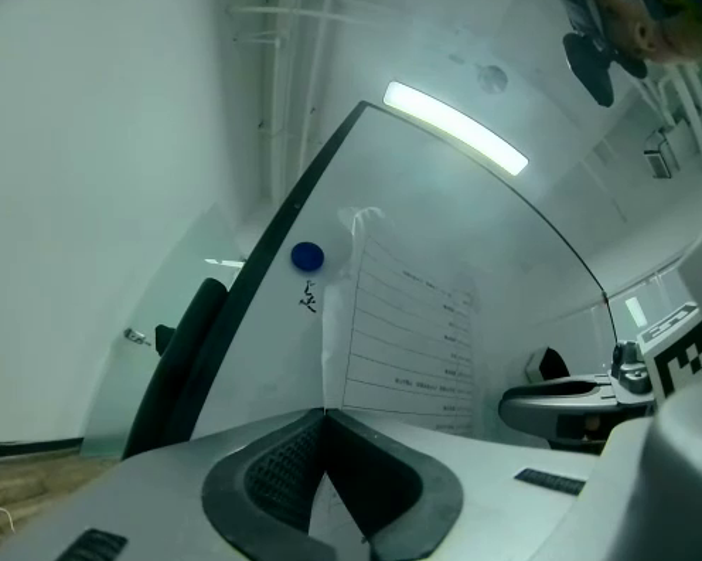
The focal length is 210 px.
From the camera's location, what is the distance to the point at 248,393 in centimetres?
11.4

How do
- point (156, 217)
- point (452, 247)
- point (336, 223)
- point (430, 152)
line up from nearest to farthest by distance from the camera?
1. point (336, 223)
2. point (452, 247)
3. point (430, 152)
4. point (156, 217)

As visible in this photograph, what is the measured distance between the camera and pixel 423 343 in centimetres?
16.9

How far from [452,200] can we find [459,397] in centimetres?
26.8

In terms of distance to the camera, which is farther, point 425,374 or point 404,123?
point 404,123

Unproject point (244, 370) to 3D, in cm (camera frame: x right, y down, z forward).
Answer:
(-6.9, 5.8, 12.0)

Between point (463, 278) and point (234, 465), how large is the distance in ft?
0.844

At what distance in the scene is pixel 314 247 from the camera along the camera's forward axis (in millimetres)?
181

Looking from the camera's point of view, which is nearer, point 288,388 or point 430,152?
point 288,388

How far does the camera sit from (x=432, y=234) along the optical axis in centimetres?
25.0

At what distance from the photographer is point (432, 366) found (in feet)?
0.539

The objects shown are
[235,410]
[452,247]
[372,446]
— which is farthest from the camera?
[452,247]

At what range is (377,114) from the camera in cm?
40.2

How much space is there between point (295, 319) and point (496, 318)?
23.3 cm

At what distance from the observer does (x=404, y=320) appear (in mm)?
169

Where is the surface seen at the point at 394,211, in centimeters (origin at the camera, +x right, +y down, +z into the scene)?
(4.9, -7.8, 24.3)

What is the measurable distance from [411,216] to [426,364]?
168 mm

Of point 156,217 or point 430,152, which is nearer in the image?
point 430,152

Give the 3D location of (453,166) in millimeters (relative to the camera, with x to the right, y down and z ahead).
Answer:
(197, -219, 381)

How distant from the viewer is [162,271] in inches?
39.26

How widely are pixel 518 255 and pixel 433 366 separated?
28.2 cm

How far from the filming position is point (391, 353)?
0.498 feet

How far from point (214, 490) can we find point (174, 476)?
14 millimetres
